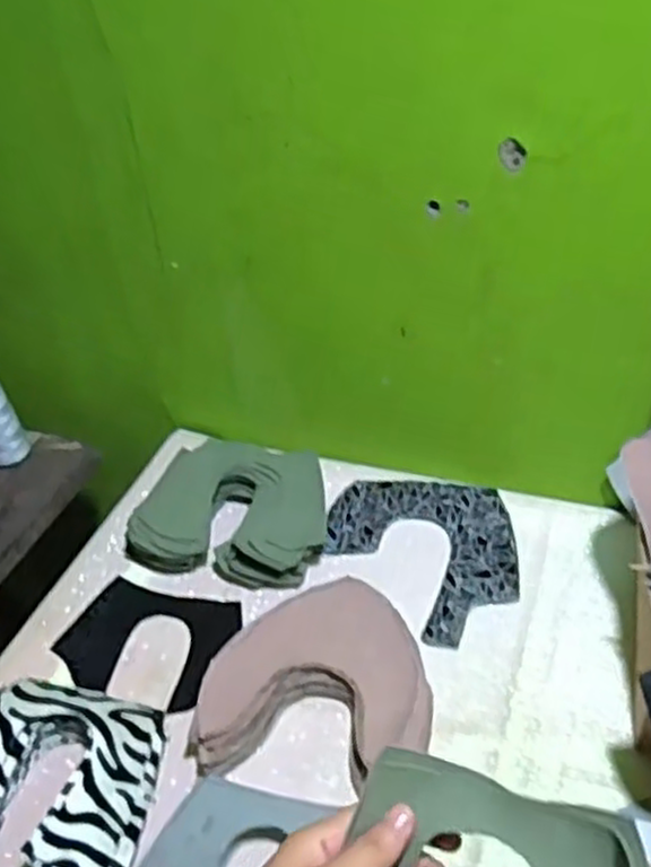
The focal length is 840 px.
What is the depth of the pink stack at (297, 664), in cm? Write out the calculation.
Endpoints: (197, 695), (432, 695)
Actual size ≈ 18.7 cm
Size in the image = 432 − 197 = 235 px
Depth = focal length × actual size ÷ size in the image = 840 × 18.7 ÷ 235 = 66.8 cm
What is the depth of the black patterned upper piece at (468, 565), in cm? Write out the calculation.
Endpoints: (323, 551), (517, 551)
Actual size ≈ 17.9 cm
Size in the image = 517 − 323 = 194 px
Depth = focal length × actual size ÷ size in the image = 840 × 17.9 ÷ 194 = 77.5 cm
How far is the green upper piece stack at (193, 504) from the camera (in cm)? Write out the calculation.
Endpoints: (129, 518), (327, 518)
Actual size ≈ 18.7 cm
Size in the image = 327 − 129 = 198 px
Depth = focal length × actual size ÷ size in the image = 840 × 18.7 ÷ 198 = 79.3 cm
